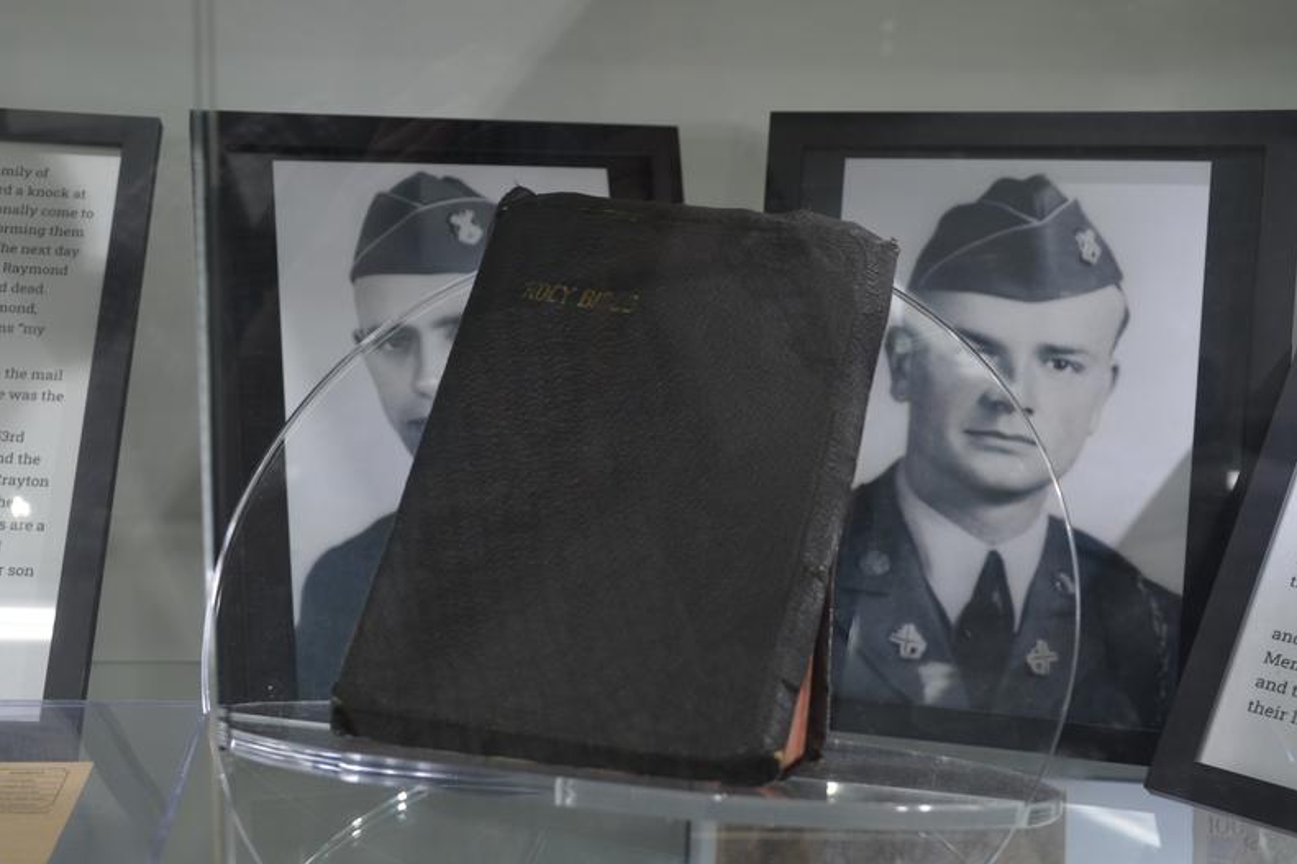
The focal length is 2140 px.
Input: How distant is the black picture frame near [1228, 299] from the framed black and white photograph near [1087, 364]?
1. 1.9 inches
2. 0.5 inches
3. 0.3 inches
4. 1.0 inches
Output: 1. 1.9 inches
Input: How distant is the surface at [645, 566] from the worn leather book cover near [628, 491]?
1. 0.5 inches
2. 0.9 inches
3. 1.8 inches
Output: 2. 0.9 inches
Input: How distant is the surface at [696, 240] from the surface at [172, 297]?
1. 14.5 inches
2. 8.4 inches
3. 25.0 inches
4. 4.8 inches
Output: 2. 8.4 inches
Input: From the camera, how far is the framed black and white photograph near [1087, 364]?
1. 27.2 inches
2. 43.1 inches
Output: 1. 27.2 inches
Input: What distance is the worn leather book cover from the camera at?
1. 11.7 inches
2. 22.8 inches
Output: 2. 22.8 inches
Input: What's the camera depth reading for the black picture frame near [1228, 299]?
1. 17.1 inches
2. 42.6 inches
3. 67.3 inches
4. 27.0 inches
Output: 4. 27.0 inches
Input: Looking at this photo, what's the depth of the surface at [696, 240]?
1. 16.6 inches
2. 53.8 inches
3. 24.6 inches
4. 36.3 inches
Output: 3. 24.6 inches
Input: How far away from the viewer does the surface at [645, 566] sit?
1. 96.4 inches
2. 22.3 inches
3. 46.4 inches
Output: 2. 22.3 inches
